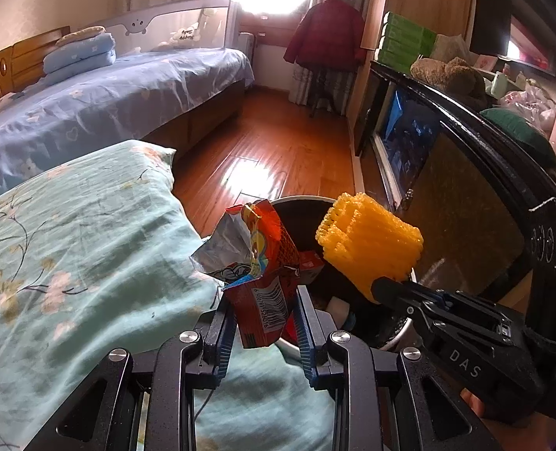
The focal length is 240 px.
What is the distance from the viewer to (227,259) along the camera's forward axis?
0.341 ft

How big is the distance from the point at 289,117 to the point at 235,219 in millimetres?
1915

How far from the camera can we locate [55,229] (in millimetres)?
173

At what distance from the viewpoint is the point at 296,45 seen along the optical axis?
162.6cm

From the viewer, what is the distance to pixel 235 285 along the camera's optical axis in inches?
3.74

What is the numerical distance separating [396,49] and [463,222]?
1.245 meters

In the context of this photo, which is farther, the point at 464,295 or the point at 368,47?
the point at 368,47

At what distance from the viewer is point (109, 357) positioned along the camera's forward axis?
0.186 ft

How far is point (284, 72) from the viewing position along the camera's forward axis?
209.9 cm

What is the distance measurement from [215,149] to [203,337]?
1312 mm

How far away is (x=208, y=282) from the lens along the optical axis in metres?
0.170

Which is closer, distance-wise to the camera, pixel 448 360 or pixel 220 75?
pixel 448 360

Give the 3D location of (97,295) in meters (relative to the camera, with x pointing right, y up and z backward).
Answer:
(-0.136, -0.053, -0.139)

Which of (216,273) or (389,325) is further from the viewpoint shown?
(389,325)

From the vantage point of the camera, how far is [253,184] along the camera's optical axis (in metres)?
1.084

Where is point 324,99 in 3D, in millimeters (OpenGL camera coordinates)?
(460, 1216, -2078)

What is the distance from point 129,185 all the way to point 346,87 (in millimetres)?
2247

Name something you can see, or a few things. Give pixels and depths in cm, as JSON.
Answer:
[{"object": "blue patterned sheet", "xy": [92, 112], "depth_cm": 43.2}, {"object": "dark red coat", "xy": [327, 32], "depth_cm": 144.2}, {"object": "polished reddish wooden floor", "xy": [275, 155], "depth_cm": 130.7}]
